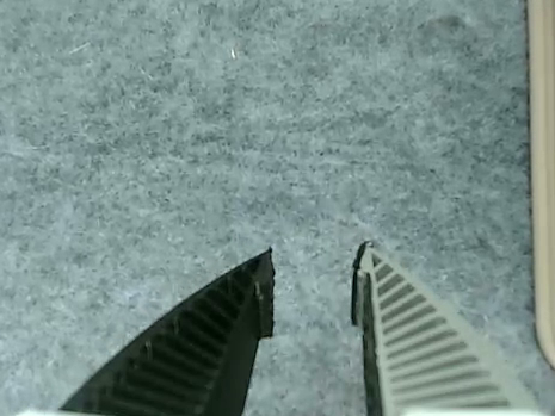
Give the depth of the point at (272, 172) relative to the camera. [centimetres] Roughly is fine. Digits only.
15
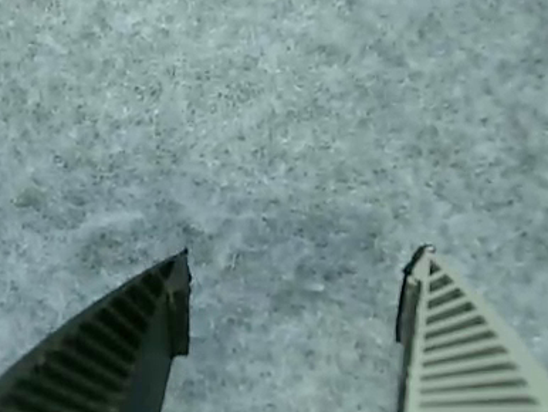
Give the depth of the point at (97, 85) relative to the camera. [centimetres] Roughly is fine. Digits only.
14
